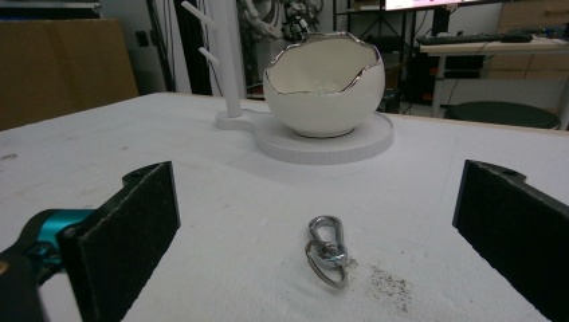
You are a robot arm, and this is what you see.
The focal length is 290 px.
**Question:** How wide must the gripper open to fit around the glossy white bowl located at column 325, row 74 (cm)?
**Answer:** 12.4 cm

